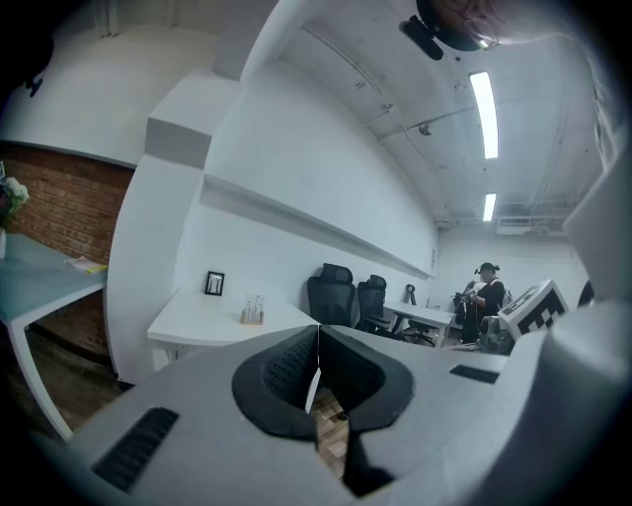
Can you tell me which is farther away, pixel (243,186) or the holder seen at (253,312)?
Pixel (243,186).

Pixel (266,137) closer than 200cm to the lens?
Yes.

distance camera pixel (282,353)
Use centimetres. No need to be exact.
Approximately 6cm.

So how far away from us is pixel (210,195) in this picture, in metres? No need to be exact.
Approximately 0.84m.

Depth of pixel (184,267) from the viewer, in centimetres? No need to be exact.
Approximately 76cm.

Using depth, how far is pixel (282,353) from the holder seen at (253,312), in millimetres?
Approximately 678mm.

